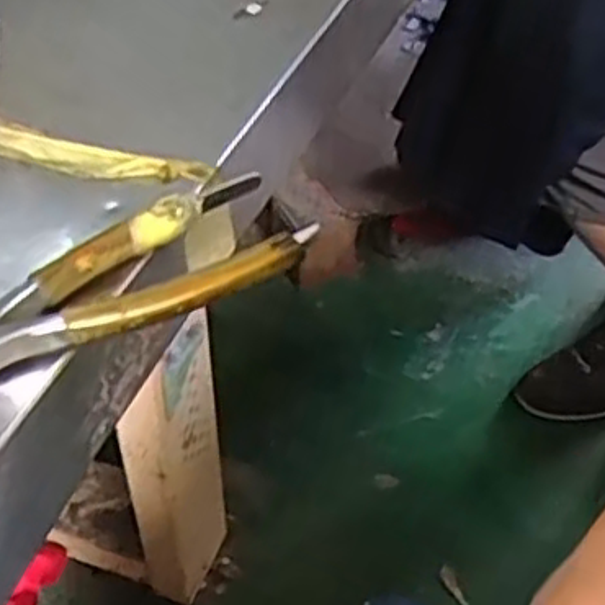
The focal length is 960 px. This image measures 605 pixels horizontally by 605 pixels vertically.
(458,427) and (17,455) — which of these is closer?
(17,455)

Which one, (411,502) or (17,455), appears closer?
(17,455)

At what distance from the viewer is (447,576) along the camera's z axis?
3.426 ft

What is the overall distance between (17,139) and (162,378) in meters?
0.336

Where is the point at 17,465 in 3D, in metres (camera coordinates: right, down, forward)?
(-0.103, 0.059, 0.347)

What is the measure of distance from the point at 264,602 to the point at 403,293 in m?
0.529

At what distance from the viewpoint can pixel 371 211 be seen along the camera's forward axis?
1.358m

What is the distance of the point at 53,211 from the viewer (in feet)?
1.402

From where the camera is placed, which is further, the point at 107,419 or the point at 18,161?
the point at 18,161

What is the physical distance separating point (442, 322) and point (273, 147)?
1.144ft

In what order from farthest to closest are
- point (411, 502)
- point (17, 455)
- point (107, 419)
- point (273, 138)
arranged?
point (273, 138), point (411, 502), point (107, 419), point (17, 455)

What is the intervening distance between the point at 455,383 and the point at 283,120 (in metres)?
0.442

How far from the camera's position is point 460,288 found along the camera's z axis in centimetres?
139.2

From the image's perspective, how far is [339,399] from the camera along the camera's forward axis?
1248 millimetres

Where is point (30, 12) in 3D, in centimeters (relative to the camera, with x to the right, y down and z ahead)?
(-16.5, -17.5, 60.6)

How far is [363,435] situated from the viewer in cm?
121.2

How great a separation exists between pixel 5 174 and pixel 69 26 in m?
0.204

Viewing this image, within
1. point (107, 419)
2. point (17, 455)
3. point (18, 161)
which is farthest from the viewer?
point (18, 161)

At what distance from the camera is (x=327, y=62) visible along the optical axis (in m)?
1.352

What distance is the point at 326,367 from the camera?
1.278m

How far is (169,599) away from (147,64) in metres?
0.599

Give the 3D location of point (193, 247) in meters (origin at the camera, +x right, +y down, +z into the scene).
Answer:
(-0.051, -0.025, 0.457)

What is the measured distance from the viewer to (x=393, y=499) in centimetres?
113.5
